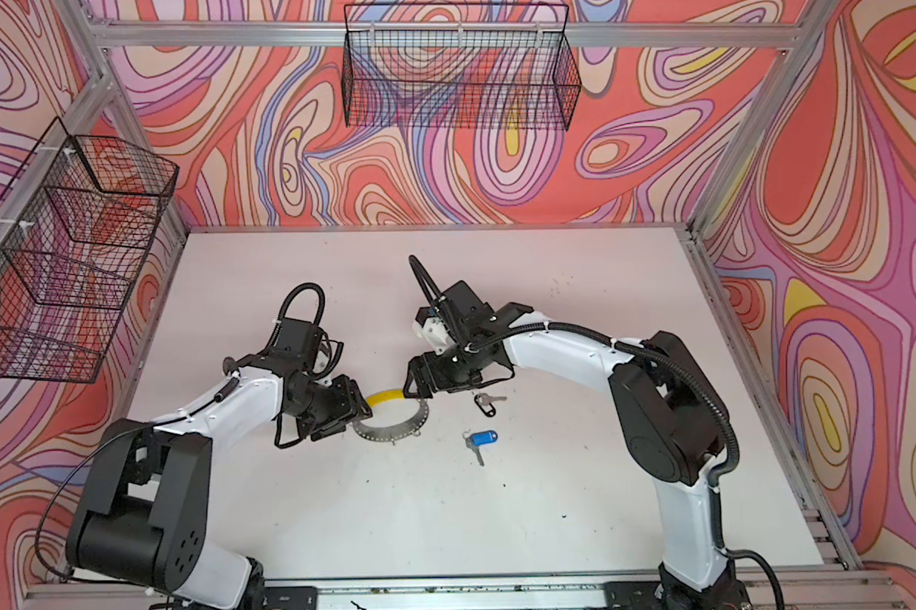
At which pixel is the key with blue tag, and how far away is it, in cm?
(488, 437), 91.9 cm
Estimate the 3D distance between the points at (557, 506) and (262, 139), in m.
0.881
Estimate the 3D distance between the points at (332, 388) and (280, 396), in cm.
18.5
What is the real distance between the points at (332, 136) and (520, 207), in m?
0.453
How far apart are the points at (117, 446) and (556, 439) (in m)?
0.685
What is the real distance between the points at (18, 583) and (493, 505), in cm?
68.3
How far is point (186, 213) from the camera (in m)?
1.238
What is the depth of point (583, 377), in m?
0.612
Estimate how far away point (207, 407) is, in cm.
53.8
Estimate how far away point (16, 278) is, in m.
0.715
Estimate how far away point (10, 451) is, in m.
0.749
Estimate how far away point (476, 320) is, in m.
0.780
